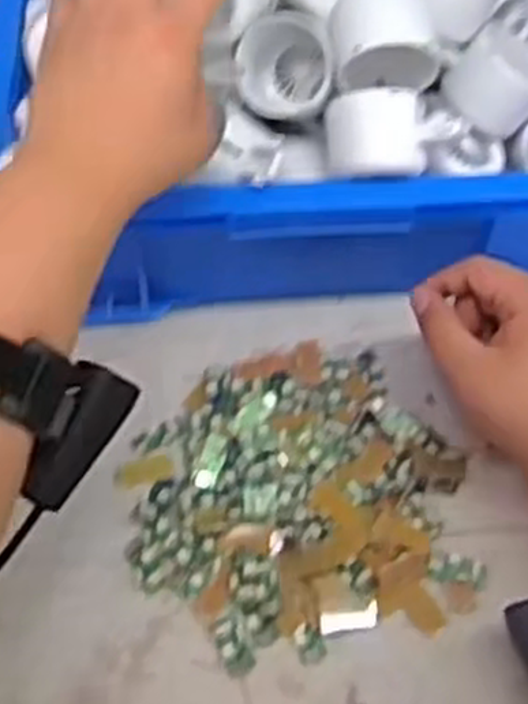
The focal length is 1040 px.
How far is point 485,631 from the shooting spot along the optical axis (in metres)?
0.57

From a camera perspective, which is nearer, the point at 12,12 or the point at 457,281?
the point at 457,281

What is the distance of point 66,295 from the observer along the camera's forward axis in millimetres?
468

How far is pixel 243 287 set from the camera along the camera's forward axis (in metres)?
0.68

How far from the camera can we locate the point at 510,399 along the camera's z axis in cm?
56.3

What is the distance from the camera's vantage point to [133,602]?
0.58 m

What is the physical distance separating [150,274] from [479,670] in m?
0.30

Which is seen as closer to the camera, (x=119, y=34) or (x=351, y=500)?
(x=119, y=34)

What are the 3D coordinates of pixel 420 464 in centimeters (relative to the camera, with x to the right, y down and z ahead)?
(9.1, 6.4, 61.6)

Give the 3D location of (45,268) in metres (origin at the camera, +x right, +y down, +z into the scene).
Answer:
(-0.096, -0.038, 0.461)

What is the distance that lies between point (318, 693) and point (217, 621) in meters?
0.06

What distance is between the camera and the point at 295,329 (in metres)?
0.69

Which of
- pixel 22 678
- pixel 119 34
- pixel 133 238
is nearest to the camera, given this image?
pixel 119 34

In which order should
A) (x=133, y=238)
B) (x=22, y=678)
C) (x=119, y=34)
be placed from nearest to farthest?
1. (x=119, y=34)
2. (x=22, y=678)
3. (x=133, y=238)

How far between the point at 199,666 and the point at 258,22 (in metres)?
0.36

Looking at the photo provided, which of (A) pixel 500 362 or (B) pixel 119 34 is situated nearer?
(B) pixel 119 34

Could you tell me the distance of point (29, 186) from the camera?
474mm

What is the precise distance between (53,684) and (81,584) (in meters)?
0.05

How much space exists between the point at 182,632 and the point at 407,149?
29.2 centimetres

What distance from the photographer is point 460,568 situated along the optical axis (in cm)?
58.5

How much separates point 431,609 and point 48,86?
33.9 cm

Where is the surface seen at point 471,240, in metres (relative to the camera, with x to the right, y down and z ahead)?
(0.127, -0.068, 0.631)

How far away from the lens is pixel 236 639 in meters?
0.57
